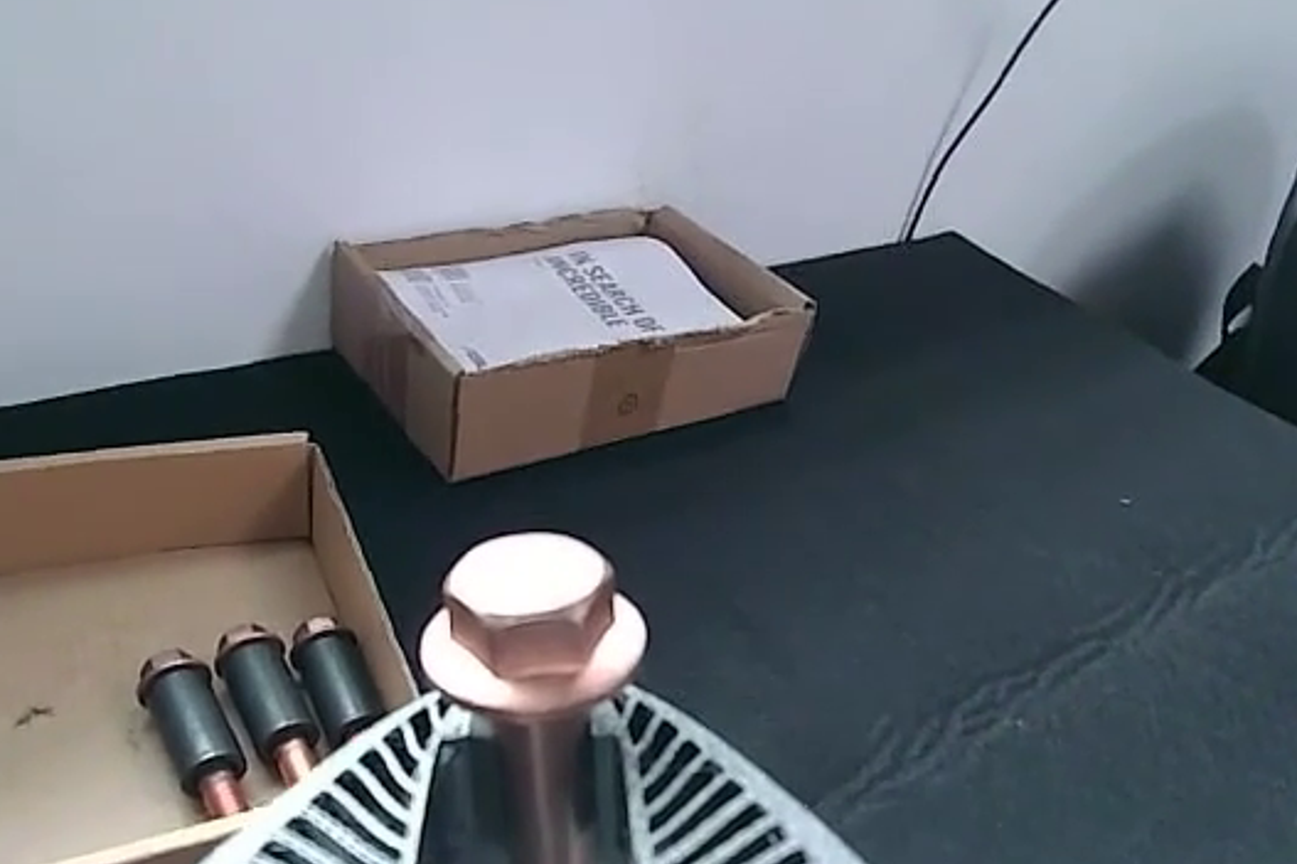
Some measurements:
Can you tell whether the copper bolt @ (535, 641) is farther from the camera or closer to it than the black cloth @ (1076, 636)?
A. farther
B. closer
B
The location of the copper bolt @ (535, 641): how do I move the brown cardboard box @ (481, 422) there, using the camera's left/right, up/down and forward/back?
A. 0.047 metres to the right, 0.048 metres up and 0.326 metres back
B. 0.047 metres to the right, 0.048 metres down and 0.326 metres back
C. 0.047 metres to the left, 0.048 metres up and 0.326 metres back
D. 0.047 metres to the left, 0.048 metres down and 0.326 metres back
B
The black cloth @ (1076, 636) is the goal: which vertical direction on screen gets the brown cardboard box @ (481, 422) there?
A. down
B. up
A
